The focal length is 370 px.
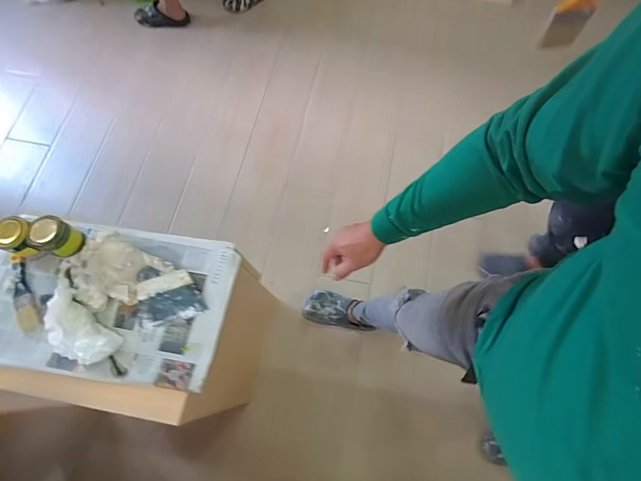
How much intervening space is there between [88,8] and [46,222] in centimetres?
172.1

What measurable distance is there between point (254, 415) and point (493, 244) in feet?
3.339

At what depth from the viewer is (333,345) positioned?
4.213 ft

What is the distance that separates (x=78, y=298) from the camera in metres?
0.821

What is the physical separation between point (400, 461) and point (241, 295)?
0.707m

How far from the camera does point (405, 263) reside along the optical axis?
1.384 meters

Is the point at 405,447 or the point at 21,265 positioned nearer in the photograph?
the point at 21,265

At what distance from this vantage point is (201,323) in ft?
2.637

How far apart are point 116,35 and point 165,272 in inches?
64.44

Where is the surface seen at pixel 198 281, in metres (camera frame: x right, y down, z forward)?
(-0.260, 0.090, 0.830)

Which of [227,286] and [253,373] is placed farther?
[253,373]

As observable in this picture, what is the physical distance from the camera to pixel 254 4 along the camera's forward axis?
6.140 ft

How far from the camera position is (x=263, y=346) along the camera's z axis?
1252 mm

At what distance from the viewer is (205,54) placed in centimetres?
193.0

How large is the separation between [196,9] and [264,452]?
1.921 m

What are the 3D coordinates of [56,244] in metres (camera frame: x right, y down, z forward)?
(-0.532, 0.008, 0.806)

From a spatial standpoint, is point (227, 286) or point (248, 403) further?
point (248, 403)

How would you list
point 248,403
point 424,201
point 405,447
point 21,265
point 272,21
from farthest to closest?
point 272,21 > point 248,403 > point 405,447 > point 21,265 > point 424,201

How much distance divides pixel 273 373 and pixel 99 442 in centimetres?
52.6

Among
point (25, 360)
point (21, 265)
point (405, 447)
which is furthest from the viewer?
point (405, 447)

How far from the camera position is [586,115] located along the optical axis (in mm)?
242

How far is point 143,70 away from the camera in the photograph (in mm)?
1905

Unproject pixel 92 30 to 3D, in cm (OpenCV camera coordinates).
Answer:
(-109.5, -102.1, 190.7)
